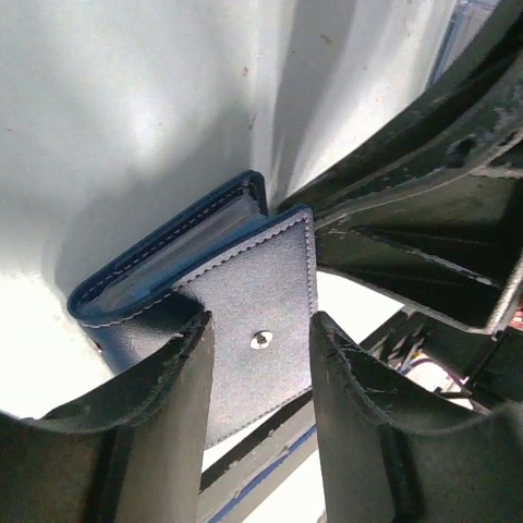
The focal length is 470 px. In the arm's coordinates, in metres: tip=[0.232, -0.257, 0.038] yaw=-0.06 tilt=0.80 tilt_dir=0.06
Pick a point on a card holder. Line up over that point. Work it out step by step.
Card holder: pixel (223, 262)
Going straight down, the gripper lands at: (234, 303)
Offset right in the image ≈ 0.000 m
Offset up in the image ≈ 0.017 m
Image right, in the arm's axes = (cos(yaw), sin(yaw)) = (cos(-0.06), sin(-0.06)) = (0.998, -0.060)
Image up, in the arm's axes = (-sin(yaw), cos(yaw)) = (0.060, 0.998)
Move = offset right × image right + offset up × image up = 0.000 × (0.998, -0.060) + 0.017 × (0.060, 0.998) = (0.001, 0.017) m
Target = tip + move = (0.232, -0.257) + (0.001, 0.017) = (0.233, -0.240) m
Distance to move = √(0.001² + 0.017²) = 0.017 m
Already lined up (within 0.02 m)? 0.017 < 0.02, so yes
